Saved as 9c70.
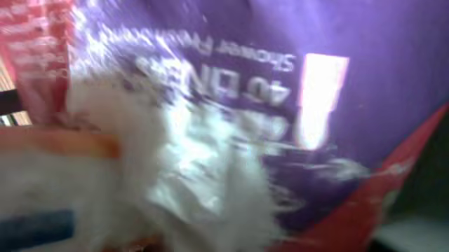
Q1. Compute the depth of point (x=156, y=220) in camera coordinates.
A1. Around 3.0 inches

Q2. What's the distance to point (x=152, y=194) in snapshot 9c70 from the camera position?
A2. Around 3.1 inches

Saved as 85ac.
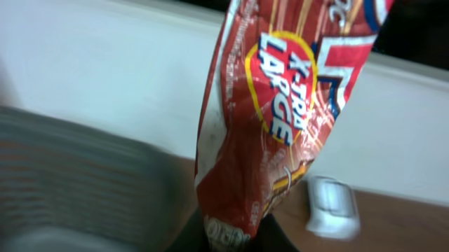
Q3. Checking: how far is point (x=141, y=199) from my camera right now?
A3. Around 20.6 inches

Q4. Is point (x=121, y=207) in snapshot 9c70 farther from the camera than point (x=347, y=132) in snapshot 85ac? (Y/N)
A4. N

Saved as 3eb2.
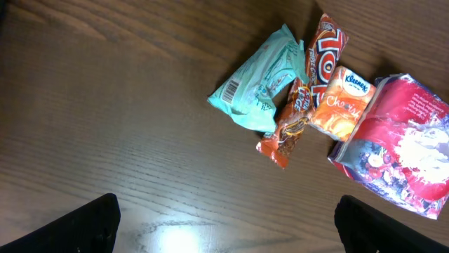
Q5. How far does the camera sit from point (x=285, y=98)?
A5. Around 10.9 inches

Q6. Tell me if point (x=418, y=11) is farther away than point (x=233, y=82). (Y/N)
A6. Y

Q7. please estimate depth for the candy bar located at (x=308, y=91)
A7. Around 9.7 inches

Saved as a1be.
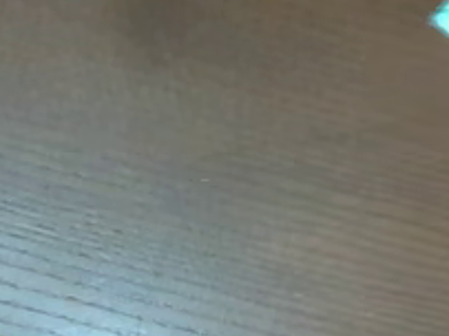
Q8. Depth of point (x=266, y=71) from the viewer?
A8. Around 10.6 inches

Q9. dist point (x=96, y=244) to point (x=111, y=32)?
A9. Around 3.1 inches

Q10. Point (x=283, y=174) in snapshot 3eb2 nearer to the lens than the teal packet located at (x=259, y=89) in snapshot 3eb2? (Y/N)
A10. N

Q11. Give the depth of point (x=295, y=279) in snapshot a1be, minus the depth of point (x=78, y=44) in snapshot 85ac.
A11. -6.1 inches

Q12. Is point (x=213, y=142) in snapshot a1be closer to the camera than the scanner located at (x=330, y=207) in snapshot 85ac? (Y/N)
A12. Y

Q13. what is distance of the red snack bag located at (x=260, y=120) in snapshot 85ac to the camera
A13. Around 2.8 inches

